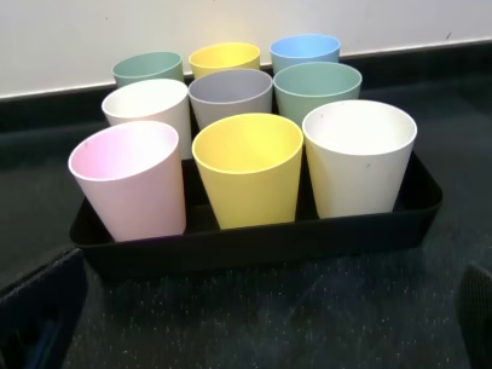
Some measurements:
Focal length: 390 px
1. Is the white cup at (358, 131) less than 40 millimetres in width?
no
2. Would a person carrying the pink cup at (123, 161) over to the tray at (207, 248) have to move it toward the right or the left side of the photo?
right
3. To put the tray at (207, 248) where the white cup at (358, 131) is, should it go right or left in the photo?
right
